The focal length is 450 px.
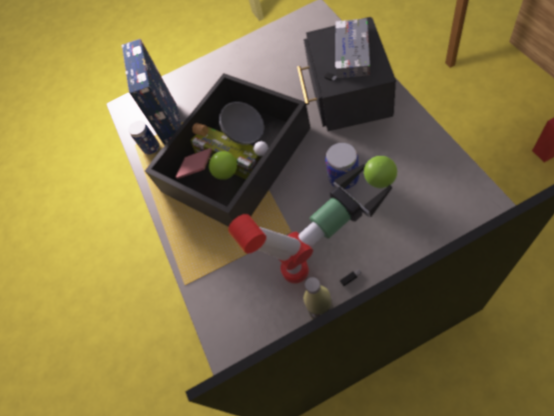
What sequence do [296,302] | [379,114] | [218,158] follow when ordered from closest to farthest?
[296,302] → [218,158] → [379,114]

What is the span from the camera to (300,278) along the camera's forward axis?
1152mm

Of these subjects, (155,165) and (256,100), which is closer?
(155,165)

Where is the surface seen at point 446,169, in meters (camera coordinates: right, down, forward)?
(0.469, -0.106, 1.252)

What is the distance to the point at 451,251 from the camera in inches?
35.82

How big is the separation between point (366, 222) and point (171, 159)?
23.49 inches

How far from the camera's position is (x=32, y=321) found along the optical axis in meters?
2.09

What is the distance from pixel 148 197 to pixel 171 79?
0.48 meters

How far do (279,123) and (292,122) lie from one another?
155 mm

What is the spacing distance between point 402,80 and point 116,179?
158.8 cm

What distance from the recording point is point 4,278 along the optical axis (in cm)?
222.9

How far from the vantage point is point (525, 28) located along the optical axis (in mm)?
2200

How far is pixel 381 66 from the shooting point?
127.0 centimetres

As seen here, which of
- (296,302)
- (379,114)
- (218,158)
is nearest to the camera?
(296,302)

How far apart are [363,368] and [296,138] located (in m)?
0.80

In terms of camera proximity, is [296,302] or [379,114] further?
[379,114]

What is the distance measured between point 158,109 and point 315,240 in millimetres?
595

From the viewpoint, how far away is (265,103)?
1403 mm

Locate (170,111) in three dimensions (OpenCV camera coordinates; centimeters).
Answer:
(-32.5, -29.3, 138.2)

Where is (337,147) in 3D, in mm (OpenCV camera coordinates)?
(163, -162, 1214)

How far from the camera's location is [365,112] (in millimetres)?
1333

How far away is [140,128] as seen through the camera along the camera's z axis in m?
1.38
